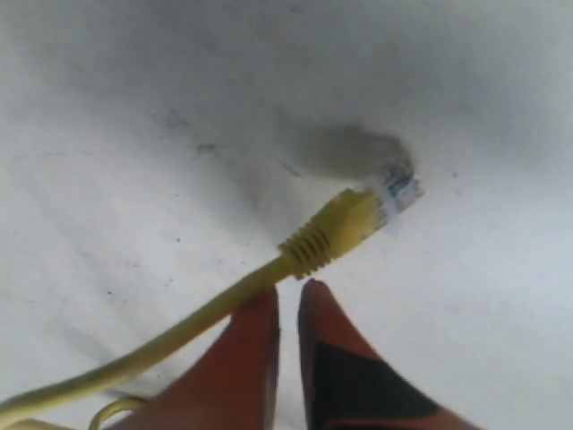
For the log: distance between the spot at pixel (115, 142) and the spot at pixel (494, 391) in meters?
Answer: 0.144 m
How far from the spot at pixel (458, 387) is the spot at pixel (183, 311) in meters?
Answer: 0.101 m
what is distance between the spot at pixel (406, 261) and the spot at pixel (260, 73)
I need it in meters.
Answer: 0.068 m
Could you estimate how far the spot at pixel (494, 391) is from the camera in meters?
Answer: 0.142 m
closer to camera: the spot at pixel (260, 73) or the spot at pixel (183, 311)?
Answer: the spot at pixel (260, 73)
